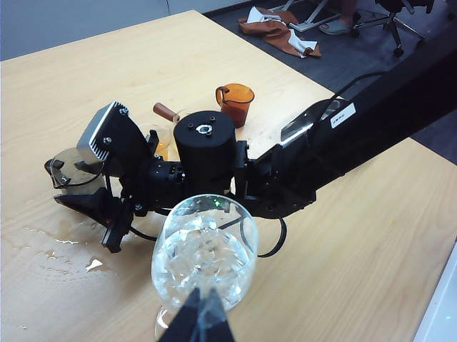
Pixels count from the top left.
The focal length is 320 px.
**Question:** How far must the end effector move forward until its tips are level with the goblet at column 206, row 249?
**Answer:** 0.113 m

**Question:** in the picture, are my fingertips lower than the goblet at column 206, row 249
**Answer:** yes

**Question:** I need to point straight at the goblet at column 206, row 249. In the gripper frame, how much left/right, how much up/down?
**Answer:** 0.013 m to the left, 0.084 m down

